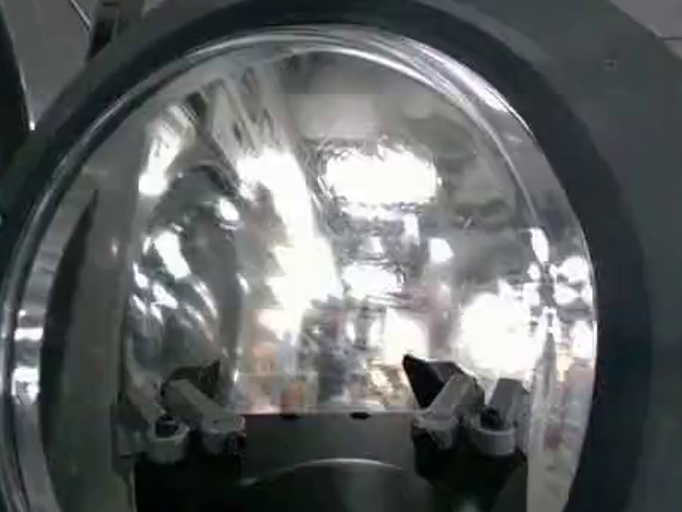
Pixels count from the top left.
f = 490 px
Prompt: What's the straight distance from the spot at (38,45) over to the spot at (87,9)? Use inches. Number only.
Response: 4.0

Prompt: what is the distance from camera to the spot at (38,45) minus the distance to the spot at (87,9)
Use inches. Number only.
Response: -2.9

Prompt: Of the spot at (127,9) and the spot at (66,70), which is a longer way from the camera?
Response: spot at (127,9)

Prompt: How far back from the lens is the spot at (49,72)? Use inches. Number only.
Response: 18.6

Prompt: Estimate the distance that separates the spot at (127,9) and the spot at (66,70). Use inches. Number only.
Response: 8.5

